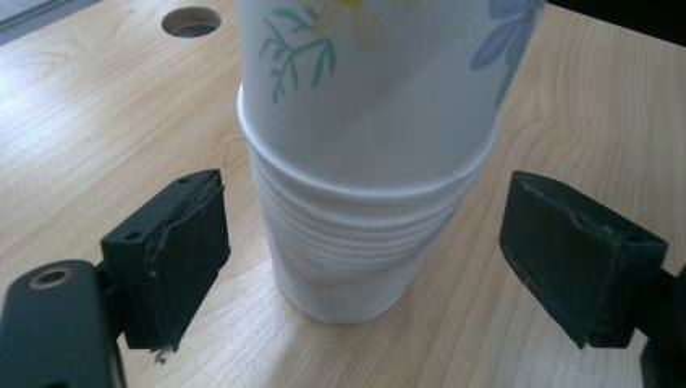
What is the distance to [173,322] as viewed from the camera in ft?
0.25

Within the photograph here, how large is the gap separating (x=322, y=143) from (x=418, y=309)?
0.13m

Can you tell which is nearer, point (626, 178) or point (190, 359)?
point (190, 359)

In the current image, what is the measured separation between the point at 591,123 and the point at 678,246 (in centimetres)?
10.3

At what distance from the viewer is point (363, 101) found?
0.222 feet

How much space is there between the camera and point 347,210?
0.09 meters

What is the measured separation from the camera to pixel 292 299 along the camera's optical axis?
16.6 cm

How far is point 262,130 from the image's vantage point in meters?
0.09

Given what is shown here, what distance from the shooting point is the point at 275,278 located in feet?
0.57

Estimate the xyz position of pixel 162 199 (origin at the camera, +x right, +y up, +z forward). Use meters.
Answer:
(-0.043, -0.001, 0.083)

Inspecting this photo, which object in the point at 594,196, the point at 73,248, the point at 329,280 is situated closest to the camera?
the point at 329,280

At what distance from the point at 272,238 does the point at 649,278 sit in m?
0.11

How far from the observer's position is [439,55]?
6.0 cm

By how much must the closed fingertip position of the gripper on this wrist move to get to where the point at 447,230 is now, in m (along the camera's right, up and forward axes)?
(0.050, -0.019, 0.090)

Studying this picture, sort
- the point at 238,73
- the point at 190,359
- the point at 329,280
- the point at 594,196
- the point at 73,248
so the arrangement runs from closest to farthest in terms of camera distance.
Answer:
the point at 329,280 < the point at 190,359 < the point at 73,248 < the point at 594,196 < the point at 238,73

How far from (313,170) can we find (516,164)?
196 mm

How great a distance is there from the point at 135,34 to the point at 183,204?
0.900 ft

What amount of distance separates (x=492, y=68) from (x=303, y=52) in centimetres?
3.6

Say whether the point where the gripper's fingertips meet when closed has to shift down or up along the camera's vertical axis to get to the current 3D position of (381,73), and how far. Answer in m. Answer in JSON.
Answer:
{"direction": "up", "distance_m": 0.024}

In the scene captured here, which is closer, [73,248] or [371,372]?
[371,372]

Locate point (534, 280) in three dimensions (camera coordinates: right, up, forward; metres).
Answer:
(0.049, -0.022, 0.089)

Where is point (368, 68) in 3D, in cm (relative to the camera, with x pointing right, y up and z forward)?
(0.4, 2.2, 6.2)

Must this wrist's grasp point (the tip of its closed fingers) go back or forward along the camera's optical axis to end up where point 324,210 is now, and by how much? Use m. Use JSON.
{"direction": "back", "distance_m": 0.019}

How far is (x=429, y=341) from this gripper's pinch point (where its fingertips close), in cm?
9.3

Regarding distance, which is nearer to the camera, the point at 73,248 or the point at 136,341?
the point at 136,341

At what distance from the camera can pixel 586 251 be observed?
73mm

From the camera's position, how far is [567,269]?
78 millimetres
